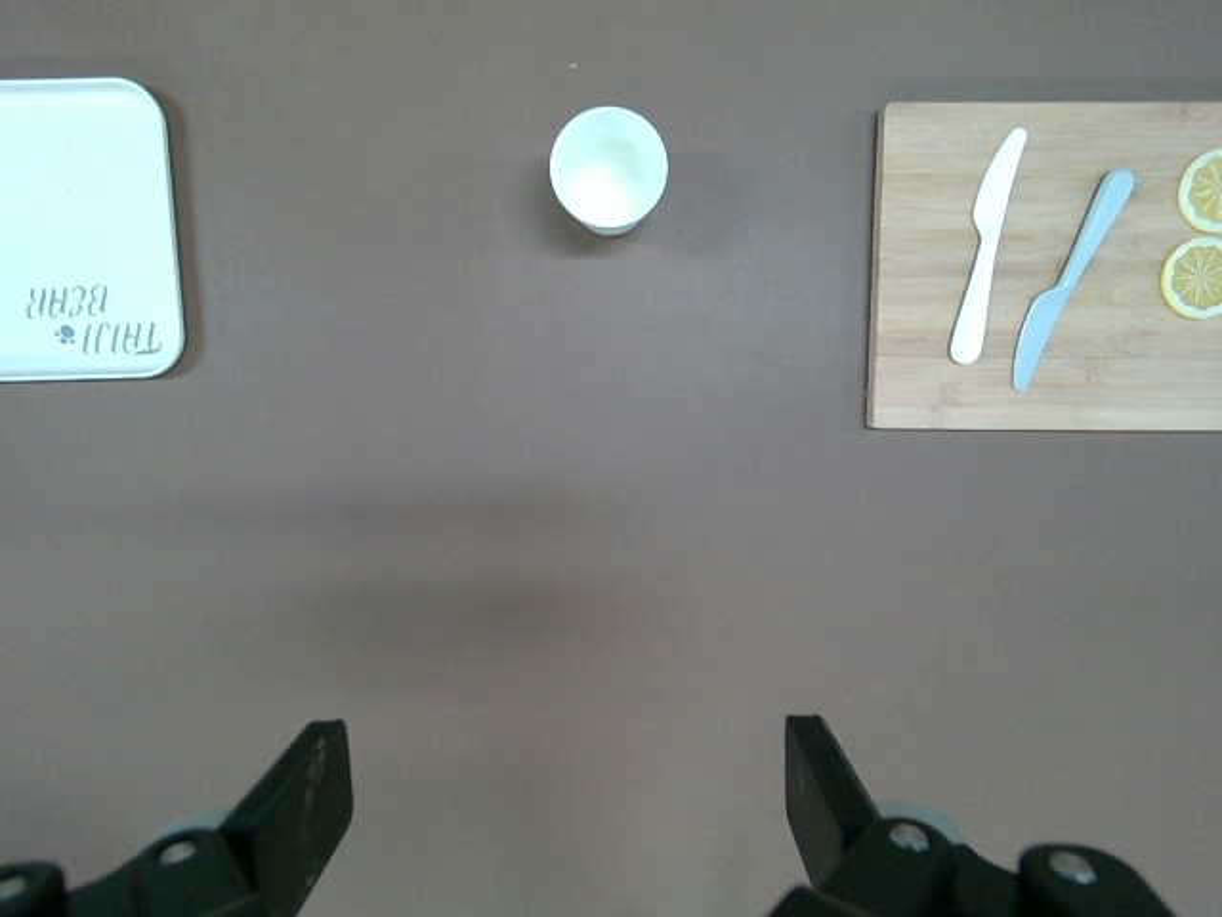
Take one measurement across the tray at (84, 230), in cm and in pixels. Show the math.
True size ≈ 22.3 cm
Opposite edges: (93, 79), (93, 379)
Size in pixels = 379 − 79 = 300 px
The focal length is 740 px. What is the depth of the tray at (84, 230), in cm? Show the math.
Distance = focal length × true size ÷ size in pixels = 740 × 22.3 ÷ 300 = 55.0 cm
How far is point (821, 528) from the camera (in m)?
0.58
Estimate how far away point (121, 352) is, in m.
0.57
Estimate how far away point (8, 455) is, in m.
0.58
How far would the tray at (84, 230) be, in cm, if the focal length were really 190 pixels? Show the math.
Distance = focal length × true size ÷ size in pixels = 190 × 22.3 ÷ 300 = 14.1 cm
